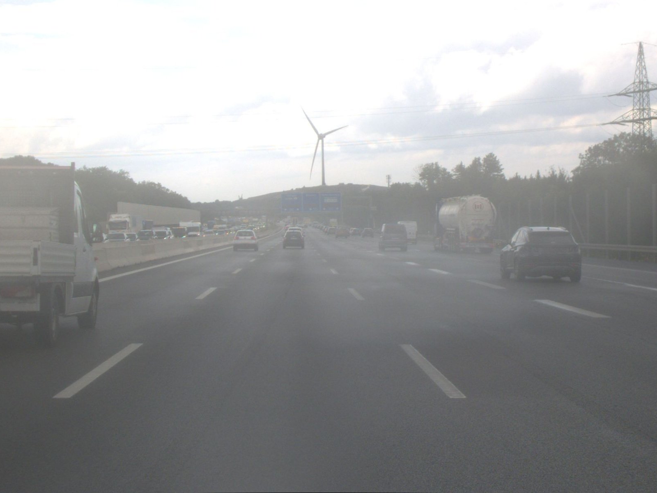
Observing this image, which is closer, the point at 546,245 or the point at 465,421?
the point at 465,421

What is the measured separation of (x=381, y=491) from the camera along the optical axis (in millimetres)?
8000

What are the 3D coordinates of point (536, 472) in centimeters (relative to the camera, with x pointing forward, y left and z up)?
(869, -128, -138)

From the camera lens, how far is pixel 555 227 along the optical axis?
3930 cm

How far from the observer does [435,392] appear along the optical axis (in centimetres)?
1296

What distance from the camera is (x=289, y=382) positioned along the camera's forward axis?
13.7 m

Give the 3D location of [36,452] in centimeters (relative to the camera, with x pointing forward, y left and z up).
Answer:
(943, 196, -137)

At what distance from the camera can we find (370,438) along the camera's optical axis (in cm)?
1009

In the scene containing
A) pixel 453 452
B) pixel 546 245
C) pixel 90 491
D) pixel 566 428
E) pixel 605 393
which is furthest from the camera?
pixel 546 245

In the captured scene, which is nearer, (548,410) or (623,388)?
(548,410)

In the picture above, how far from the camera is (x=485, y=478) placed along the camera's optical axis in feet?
27.9

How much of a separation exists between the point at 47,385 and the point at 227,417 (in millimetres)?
2992

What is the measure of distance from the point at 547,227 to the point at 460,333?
19697mm

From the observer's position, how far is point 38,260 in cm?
1522

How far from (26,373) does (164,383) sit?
176 centimetres

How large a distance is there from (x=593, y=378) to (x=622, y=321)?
9.02 m

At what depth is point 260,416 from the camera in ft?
36.3

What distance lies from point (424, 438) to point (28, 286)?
21.6 feet

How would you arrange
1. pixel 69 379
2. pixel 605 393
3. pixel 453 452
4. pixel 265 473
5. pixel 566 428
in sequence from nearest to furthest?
pixel 265 473, pixel 453 452, pixel 566 428, pixel 605 393, pixel 69 379

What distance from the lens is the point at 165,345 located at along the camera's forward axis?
17.8 metres

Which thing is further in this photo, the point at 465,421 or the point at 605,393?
the point at 605,393

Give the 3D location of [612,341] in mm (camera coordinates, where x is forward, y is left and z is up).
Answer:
(18922, -3810, -1263)

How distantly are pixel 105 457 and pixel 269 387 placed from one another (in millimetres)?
4073
